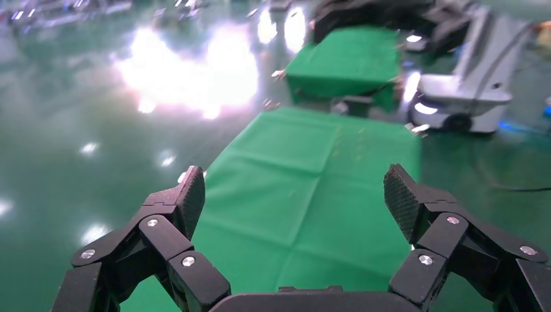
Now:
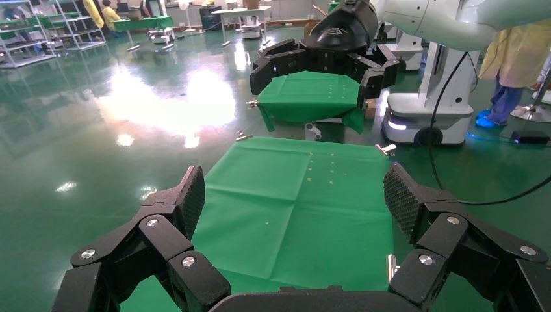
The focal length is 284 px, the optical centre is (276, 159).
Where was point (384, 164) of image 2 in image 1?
[412, 145]
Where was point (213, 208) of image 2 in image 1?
[238, 174]
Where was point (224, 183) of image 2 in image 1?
[249, 151]
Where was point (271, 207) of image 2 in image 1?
[296, 178]
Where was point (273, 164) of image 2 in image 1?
[299, 135]
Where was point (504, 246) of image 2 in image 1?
on the gripper
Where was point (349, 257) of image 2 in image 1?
[374, 233]
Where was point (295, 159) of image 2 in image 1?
[322, 133]
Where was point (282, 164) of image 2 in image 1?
[309, 137]
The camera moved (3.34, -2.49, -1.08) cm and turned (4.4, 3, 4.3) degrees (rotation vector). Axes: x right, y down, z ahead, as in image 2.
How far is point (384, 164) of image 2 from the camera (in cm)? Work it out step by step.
In image 1: (412, 145)
Lens distortion: small
With the camera's turn undone = (412, 145) rotated by (-4.4, -3, -4.3) degrees = (393, 158)
Shift in x = 393 − 384 = 9 px, too small to triangulate
Estimated depth ≈ 93.5 cm
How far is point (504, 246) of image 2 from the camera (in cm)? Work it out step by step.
In image 1: it moves with the camera, so can't triangulate
Estimated depth ≈ 9.2 cm
